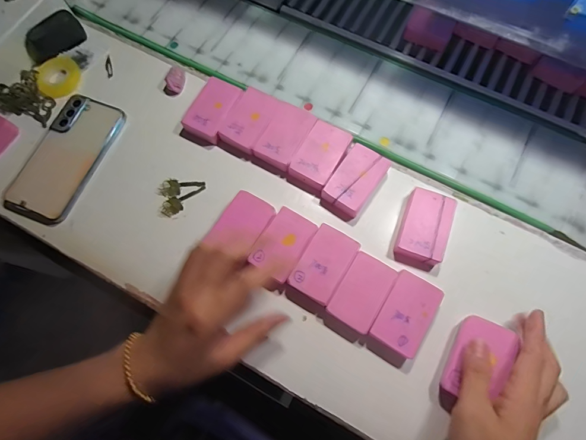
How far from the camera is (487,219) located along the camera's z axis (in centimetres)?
35.6

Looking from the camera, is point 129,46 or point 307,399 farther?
point 129,46

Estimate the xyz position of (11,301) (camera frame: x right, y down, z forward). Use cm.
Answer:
(-111.3, 32.1, 133.0)

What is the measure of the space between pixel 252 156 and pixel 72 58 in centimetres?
26.4

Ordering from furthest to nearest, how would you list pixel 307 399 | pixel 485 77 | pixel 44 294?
pixel 44 294 > pixel 485 77 > pixel 307 399

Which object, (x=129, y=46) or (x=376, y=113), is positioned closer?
(x=376, y=113)

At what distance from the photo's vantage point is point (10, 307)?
1.34 metres

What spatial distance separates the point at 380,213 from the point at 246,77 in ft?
0.75

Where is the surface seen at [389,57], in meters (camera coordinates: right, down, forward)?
(0.119, -0.201, 0.417)

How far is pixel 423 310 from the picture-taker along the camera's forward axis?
12.11 inches

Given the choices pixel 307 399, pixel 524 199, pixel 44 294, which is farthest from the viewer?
pixel 44 294

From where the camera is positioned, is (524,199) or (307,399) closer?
(307,399)

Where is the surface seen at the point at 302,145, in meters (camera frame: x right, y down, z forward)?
(0.011, -0.080, 0.365)

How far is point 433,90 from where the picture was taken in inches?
15.64

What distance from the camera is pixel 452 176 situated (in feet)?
1.20

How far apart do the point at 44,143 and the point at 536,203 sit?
544 mm

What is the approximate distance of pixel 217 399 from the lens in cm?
37.5

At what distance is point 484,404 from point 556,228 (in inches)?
8.06

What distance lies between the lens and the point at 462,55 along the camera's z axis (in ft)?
1.38

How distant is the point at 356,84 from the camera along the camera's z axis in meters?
0.40

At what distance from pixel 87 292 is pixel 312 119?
1.60 m

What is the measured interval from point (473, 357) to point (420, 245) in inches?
4.15

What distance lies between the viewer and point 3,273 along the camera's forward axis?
4.132 ft
